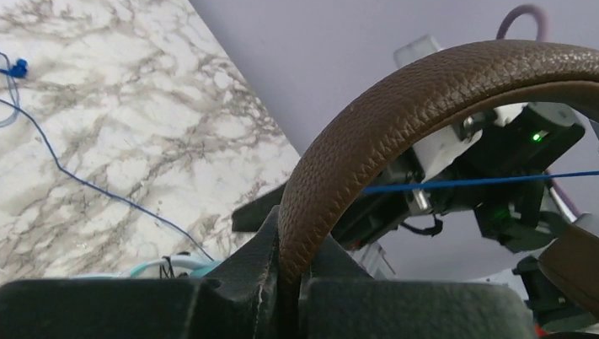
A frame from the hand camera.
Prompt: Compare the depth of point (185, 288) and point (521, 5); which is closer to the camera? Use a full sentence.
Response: Of point (185, 288) and point (521, 5), nearest the camera position is point (185, 288).

